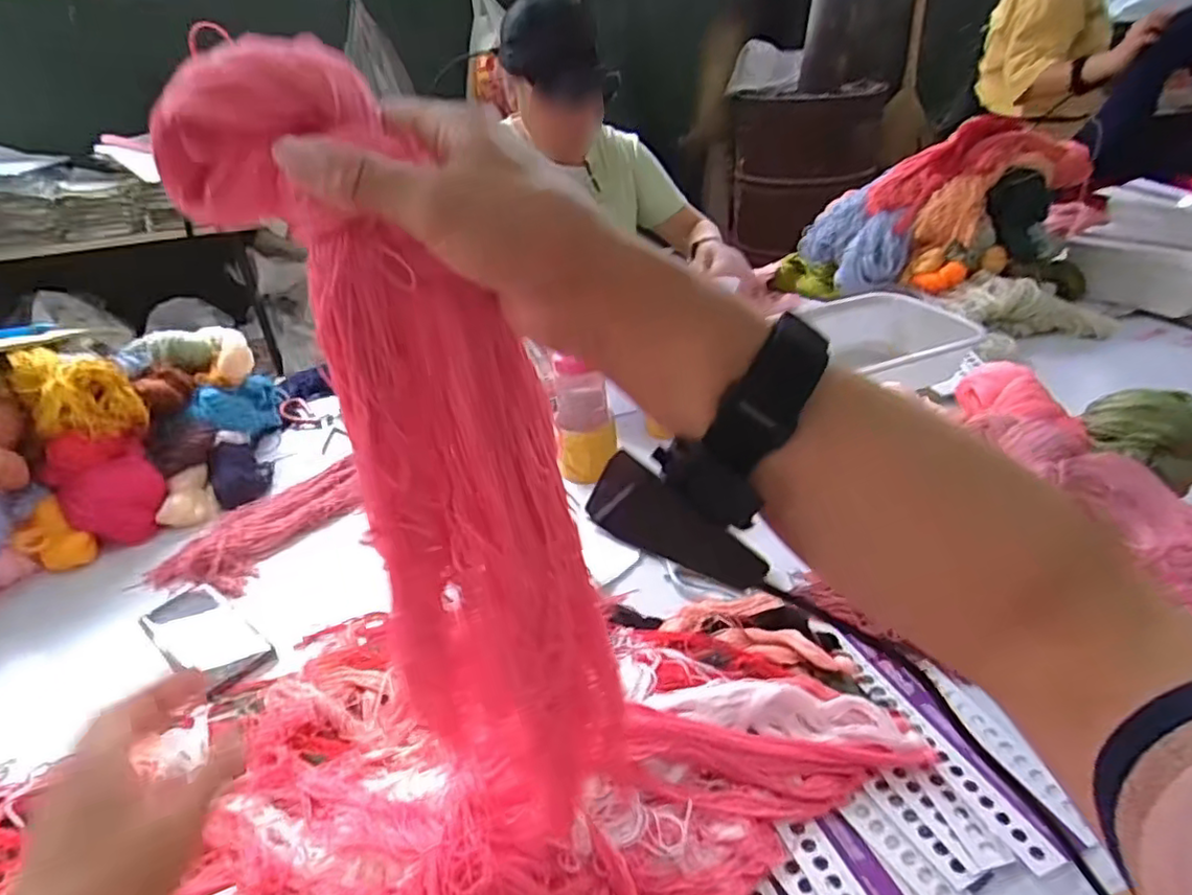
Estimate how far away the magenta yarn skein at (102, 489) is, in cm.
84.7
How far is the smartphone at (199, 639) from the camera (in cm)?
69.2
